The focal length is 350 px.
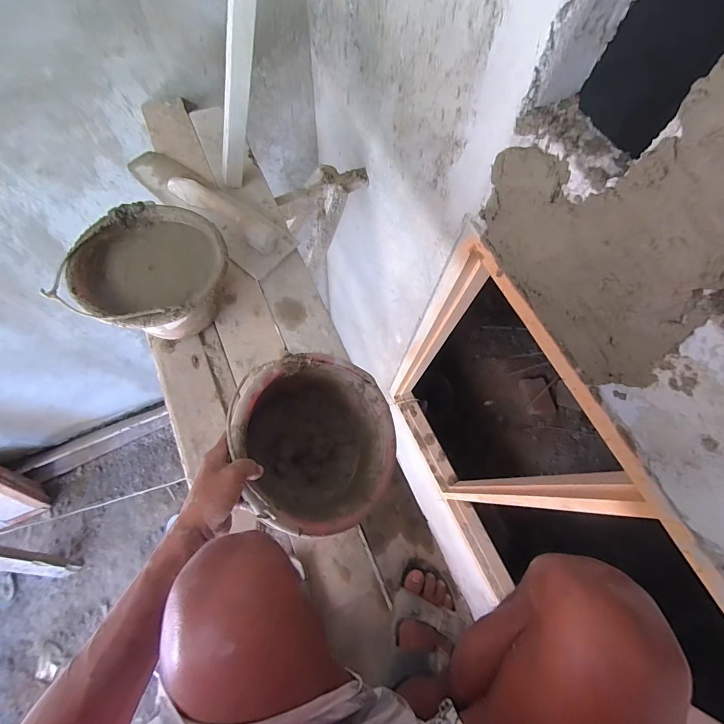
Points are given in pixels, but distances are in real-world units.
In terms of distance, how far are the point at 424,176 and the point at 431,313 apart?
0.363 meters

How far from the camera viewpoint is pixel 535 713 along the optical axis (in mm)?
261

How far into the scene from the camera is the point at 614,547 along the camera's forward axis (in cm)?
169.0

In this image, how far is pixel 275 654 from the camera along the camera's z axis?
249 mm

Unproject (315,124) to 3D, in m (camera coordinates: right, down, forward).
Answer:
(-0.171, -0.881, 1.303)

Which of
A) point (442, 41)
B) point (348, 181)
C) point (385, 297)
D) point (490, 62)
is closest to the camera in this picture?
point (490, 62)

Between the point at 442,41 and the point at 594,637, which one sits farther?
the point at 442,41

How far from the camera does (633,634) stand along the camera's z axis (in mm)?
237

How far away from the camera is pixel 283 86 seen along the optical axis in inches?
45.66

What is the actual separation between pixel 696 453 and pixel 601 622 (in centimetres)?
34.6

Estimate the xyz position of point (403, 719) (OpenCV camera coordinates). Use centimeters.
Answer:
(4.7, 40.8, 40.1)

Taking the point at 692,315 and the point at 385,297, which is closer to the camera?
the point at 692,315

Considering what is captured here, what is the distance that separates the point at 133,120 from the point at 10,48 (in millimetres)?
272

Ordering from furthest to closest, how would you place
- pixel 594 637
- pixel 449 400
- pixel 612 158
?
pixel 449 400, pixel 612 158, pixel 594 637

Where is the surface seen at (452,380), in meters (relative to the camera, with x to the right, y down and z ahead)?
(0.699, 0.143, 2.705)

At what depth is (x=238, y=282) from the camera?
826 mm

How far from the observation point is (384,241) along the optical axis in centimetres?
115.8

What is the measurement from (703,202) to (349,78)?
37.02 inches

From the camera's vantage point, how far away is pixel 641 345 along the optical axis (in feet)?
1.516

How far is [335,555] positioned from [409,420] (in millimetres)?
1287

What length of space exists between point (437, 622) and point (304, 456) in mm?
329

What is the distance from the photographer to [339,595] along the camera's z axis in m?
0.590
